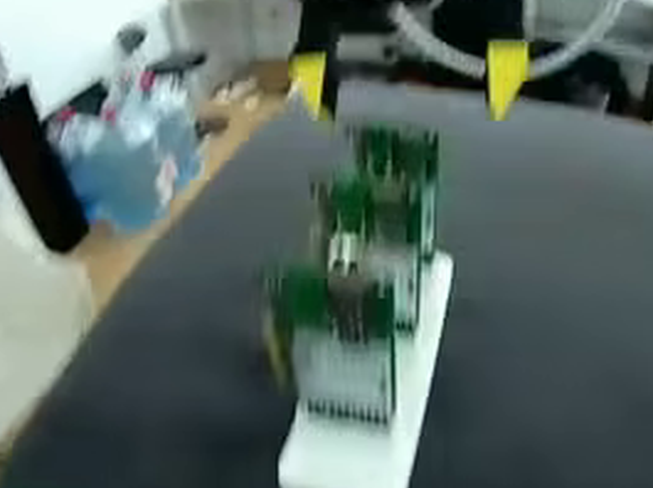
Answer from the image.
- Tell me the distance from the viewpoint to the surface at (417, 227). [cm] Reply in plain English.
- It's 28.8 cm away.
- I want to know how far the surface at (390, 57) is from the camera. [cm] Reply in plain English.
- Maybe 294.4 cm.
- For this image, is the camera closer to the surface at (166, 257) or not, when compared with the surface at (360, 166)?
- nope
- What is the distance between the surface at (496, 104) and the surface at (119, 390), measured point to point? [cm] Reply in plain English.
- Around 33.1 cm.
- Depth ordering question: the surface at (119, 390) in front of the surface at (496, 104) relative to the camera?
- nope
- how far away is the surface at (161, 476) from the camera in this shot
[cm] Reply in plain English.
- 30.8 cm or so.
